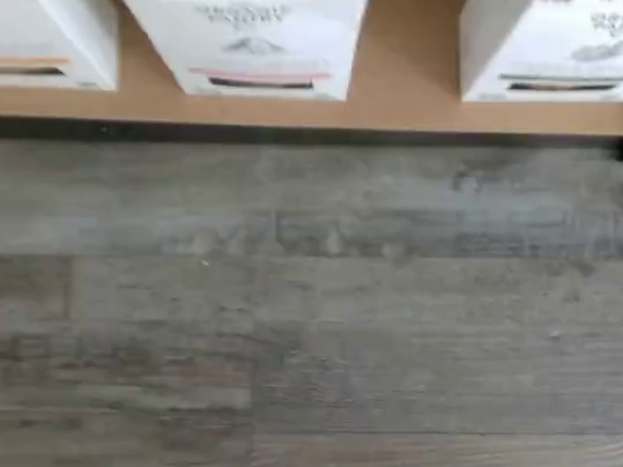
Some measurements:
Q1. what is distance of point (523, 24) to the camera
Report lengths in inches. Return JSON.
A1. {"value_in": 14.4}

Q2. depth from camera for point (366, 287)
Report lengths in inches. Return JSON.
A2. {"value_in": 22.6}

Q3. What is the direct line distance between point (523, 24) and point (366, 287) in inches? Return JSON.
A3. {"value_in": 10.5}

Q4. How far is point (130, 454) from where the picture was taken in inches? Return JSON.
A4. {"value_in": 22.0}

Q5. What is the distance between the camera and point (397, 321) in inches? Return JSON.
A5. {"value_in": 22.5}

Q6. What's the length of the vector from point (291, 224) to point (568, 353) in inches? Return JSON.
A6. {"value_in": 9.9}

